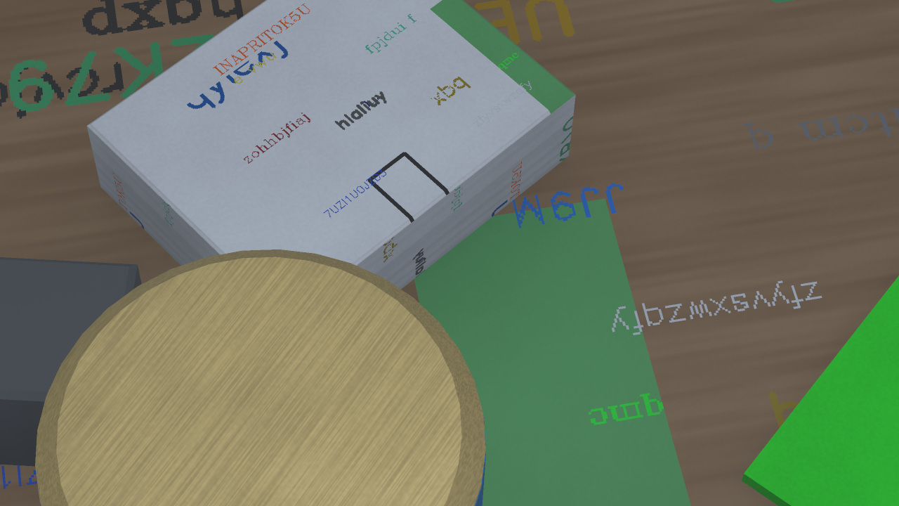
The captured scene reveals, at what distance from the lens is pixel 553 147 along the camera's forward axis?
48.9cm

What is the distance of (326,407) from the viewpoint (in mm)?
340

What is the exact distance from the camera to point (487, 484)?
1.490 ft

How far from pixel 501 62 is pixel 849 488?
0.411 feet

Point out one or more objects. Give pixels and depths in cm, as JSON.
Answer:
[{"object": "box", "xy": [336, 134], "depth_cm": 47.0}]

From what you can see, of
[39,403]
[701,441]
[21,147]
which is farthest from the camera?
[21,147]

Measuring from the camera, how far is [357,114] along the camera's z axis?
0.473 meters

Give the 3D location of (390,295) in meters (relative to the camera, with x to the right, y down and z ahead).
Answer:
(-0.010, 0.007, 0.351)

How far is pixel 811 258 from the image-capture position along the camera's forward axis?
19.15 inches

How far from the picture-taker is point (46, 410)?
342mm

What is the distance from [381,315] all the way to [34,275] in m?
0.119

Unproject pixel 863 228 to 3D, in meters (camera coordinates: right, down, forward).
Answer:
(0.098, -0.006, 0.491)

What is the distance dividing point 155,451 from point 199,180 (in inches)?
5.39

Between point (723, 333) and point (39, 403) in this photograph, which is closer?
point (39, 403)

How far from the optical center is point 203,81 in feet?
1.566

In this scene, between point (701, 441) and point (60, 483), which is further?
point (701, 441)

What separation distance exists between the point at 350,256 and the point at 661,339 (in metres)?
0.076

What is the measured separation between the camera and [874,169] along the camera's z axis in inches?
19.68
